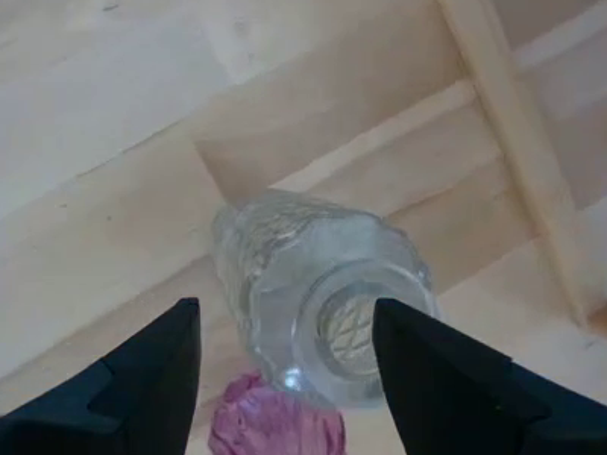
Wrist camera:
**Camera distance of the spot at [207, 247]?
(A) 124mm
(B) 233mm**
B

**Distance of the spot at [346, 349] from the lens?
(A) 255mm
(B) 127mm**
B

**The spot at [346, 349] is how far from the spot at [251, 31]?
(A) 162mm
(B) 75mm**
A

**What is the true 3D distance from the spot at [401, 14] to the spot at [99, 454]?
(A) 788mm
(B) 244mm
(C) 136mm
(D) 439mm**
B

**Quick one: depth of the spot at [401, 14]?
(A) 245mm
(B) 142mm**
A

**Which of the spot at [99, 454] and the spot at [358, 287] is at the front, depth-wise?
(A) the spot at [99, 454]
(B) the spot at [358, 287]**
A

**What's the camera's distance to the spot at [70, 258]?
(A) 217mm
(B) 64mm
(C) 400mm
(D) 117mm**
A

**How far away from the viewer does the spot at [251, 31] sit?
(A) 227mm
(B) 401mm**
A

